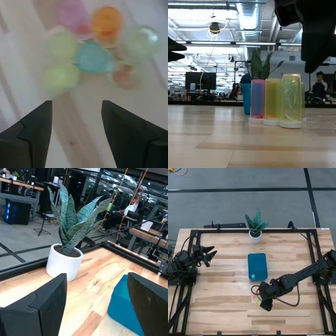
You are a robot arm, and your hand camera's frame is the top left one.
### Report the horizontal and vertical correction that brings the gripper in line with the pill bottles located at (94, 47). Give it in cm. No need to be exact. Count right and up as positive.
(1, 3)

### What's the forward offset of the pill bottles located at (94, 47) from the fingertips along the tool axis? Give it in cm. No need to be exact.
2

